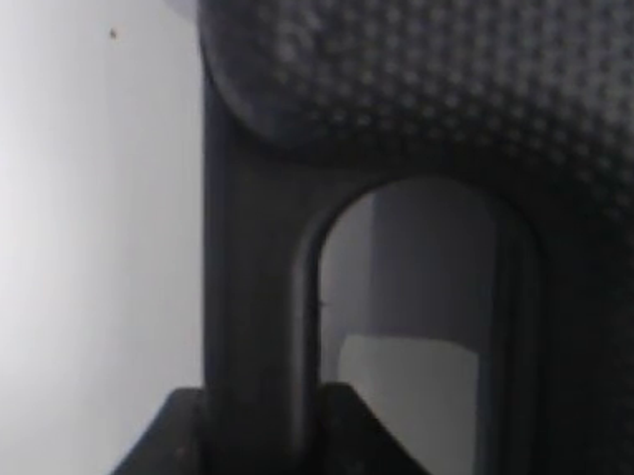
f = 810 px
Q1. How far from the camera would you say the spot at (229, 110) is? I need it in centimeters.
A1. 9 centimeters

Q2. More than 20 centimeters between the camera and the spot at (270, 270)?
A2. nope

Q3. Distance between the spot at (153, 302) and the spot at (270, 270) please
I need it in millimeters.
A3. 47 millimeters

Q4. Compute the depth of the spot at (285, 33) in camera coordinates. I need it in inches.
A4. 3 inches

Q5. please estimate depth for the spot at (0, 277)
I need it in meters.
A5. 0.14 meters

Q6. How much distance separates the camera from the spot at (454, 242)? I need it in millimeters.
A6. 135 millimeters

